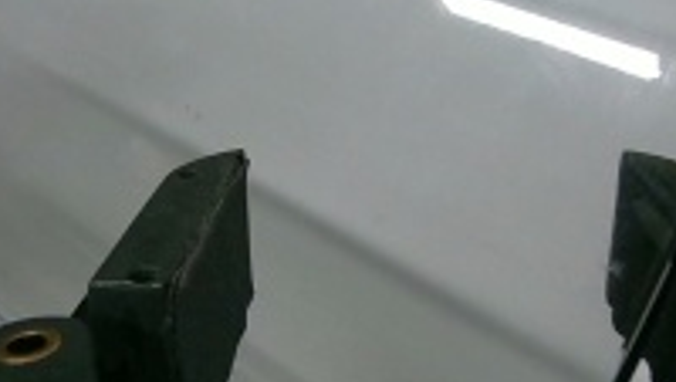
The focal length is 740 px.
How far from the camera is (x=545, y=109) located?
21.2cm

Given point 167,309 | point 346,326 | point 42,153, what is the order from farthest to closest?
point 42,153
point 346,326
point 167,309

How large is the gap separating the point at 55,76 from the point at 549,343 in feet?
0.614

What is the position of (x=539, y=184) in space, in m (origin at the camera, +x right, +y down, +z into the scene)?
(0.054, -0.002, 0.196)

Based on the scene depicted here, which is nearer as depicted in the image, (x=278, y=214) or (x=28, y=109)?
(x=278, y=214)

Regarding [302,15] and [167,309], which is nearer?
[167,309]

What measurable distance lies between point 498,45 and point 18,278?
0.518 feet

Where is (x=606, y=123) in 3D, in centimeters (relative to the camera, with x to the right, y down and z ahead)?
(7.7, -1.9, 20.6)

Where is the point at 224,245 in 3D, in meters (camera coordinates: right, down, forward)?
(-0.014, 0.006, 0.089)

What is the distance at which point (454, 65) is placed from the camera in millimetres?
230

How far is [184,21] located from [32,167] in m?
0.076

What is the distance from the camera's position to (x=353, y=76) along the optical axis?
0.234 m

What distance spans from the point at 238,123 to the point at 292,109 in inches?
0.68

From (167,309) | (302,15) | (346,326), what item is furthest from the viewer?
(302,15)

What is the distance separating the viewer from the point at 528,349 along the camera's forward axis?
0.548ft

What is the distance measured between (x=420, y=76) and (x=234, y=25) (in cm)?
7.4

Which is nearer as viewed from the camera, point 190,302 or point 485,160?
point 190,302

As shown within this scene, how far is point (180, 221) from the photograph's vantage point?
0.279 ft

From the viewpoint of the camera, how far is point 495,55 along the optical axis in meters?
0.230

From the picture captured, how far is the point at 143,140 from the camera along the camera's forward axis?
9.05 inches

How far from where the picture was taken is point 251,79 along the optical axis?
0.241 m

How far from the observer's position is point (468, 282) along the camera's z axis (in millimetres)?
180

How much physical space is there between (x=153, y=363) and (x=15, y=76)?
219mm
